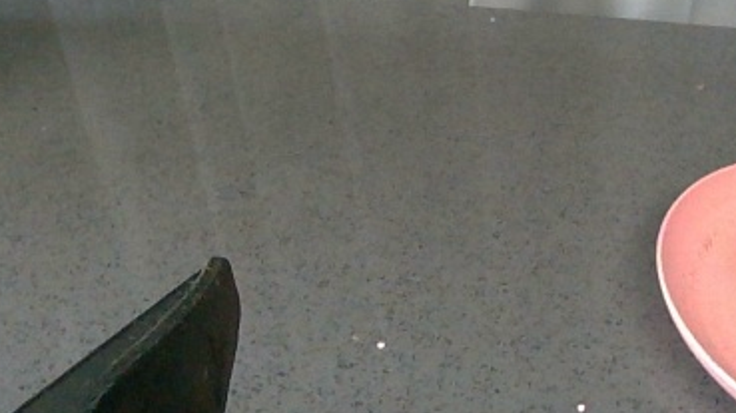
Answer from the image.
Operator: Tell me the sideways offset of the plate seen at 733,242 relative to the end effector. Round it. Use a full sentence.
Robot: The arm's lateral step to align the jaws with the plate seen at 733,242 is 6 in to the right.
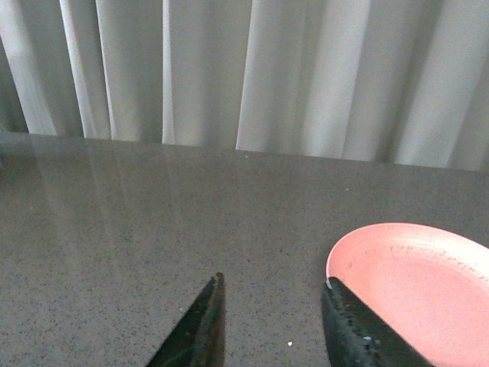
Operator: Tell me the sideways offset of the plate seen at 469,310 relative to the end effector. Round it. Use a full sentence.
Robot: The arm's lateral step to align the jaws with the plate seen at 469,310 is 9 in to the right.
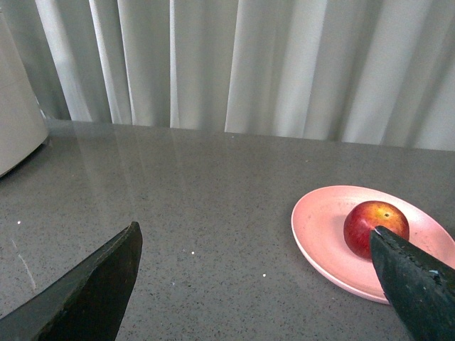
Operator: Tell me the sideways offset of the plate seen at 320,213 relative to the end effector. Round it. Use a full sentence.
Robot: The arm's lateral step to align the jaws with the plate seen at 320,213 is 6 in to the right.
